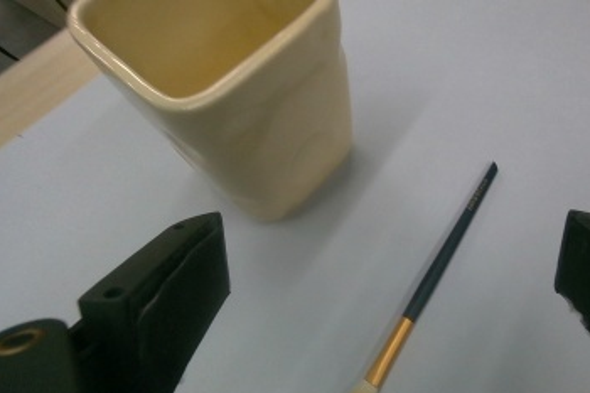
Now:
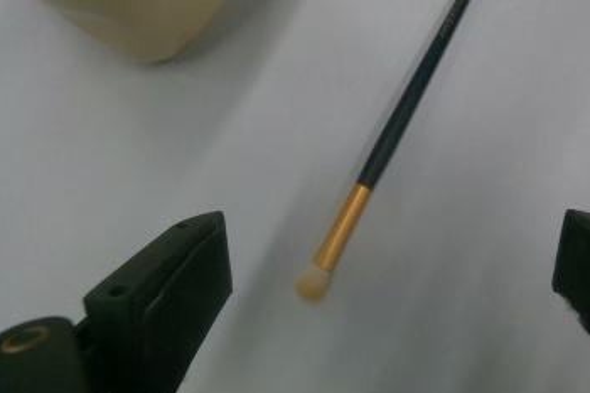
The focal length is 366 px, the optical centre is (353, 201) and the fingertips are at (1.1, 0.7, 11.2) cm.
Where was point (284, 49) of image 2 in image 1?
[354, 215]
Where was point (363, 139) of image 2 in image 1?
[408, 281]
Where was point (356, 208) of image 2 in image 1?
[401, 336]
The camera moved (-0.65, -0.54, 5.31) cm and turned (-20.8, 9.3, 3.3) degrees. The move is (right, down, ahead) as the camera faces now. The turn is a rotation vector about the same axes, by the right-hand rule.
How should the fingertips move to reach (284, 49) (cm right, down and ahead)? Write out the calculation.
Match in image 1: (354, 215)
Lens distortion: small
With the camera's turn undone = (354, 215) rotated by (20.8, -9.3, -3.3) degrees = (289, 79)
Parallax in y = 79 - 49 = 30 px
Pixels from centre = 79 - 201 = -122 px
Depth = (focal length * move down - pixels from centre * move ahead) / parallax = (366 * (-0.54) - (-122) * 5.31) / 30 = (-197.64 - (-647.82)) / 30 = 450.18 / 30 = 15.0 cm
Right of the camera = (x - centre x) * depth / focal length = (284 - 353) * 15.0 / 366 = -2.8 cm
Down from the camera = (y - centre y) * depth / focal length = (49 - 201) * 15.0 / 366 = -6.2 cm
Offset = (right, down, depth) - fingertips = (-2.8, -6.2, 15.0) - (1.1, 0.7, 11.2) = (-3.9, -6.9, 3.8) cm
Between the fingers? no
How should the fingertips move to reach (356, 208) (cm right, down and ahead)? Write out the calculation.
Match in image 1: (401, 336)
Lens distortion: small
With the camera's turn undone = (401, 336) rotated by (20.8, -9.3, -3.3) degrees = (343, 196)
Parallax in x = 343 - 356 = -13 px
Pixels from centre = 343 - 353 = -10 px
Depth = (focal length * move right - pixels from centre * move ahead) / parallax = (366 * (-0.65) - (-10) * 5.31) / (-13) = (-237.9 - (-53.1)) / (-13) = -184.8 / (-13) = 14.2 cm
Right of the camera = (x - centre x) * depth / focal length = (356 - 353) * 14.2 / 366 = 0.1 cm
Down from the camera = (y - centre y) * depth / focal length = (208 - 201) * 14.2 / 366 = 0.3 cm
Offset = (right, down, depth) - fingertips = (0.1, 0.3, 14.2) - (1.1, 0.7, 11.2) = (-1.0, -0.4, 3.0) cm
Between the fingers? no
